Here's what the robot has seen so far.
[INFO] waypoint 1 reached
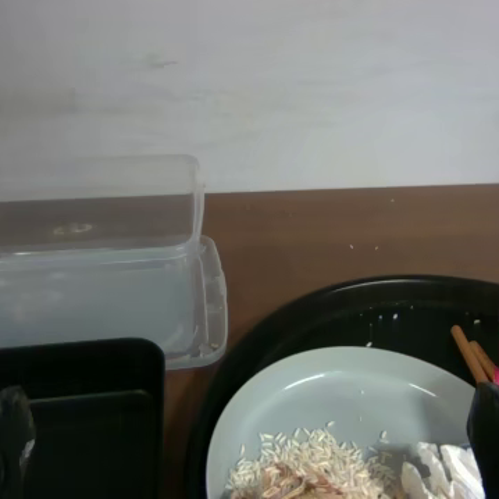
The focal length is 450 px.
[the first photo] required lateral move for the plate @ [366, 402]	Right.
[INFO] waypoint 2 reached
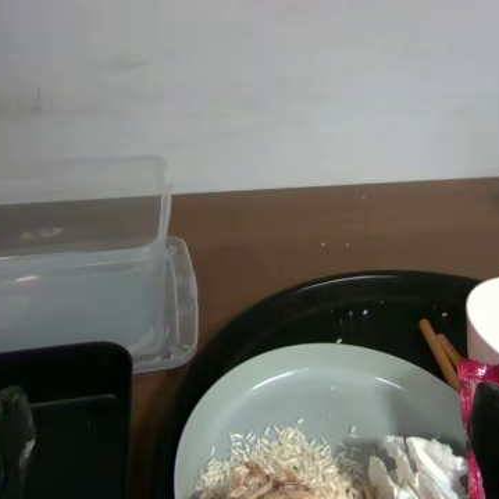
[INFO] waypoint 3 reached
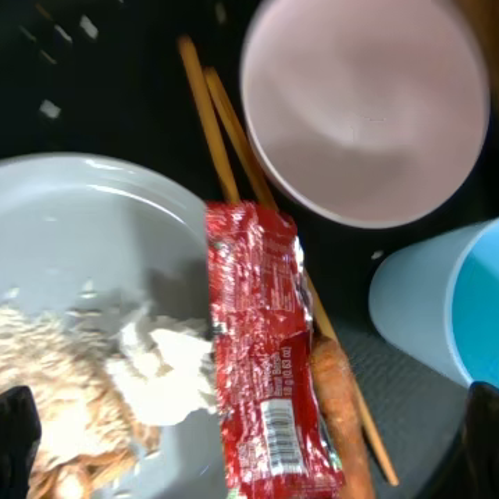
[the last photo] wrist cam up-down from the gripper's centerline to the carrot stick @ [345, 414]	9.7 cm down.
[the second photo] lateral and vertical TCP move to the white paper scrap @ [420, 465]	8.8 cm to the right and 13.3 cm down.
